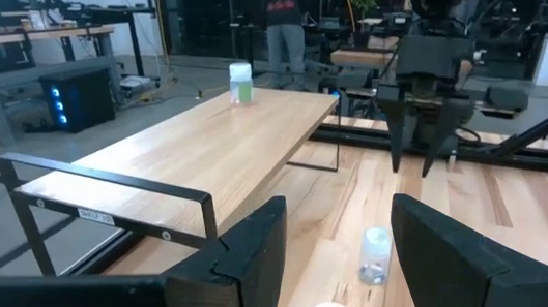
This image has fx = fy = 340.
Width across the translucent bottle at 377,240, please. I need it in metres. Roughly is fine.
Best guess: 0.03 metres.
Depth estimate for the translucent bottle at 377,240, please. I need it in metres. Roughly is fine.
0.37 metres, roughly.
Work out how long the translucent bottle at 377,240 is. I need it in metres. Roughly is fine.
close to 0.07 metres
